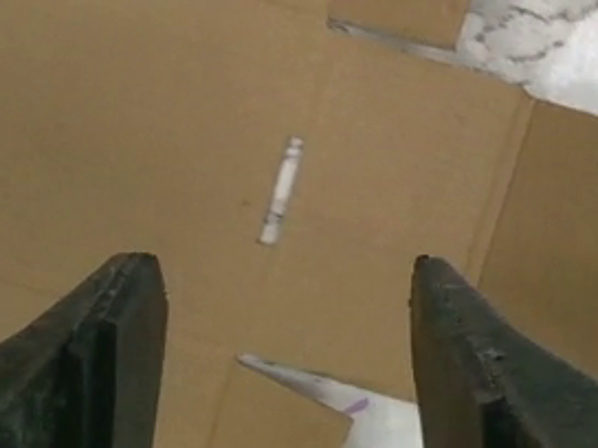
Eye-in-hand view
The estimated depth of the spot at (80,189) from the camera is 257 mm.
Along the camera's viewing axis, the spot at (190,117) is 253 mm out.
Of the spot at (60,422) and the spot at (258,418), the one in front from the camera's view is the spot at (60,422).
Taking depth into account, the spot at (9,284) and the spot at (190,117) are 67 mm apart.
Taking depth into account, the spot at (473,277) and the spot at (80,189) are 108 mm apart.
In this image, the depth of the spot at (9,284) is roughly 262 mm.
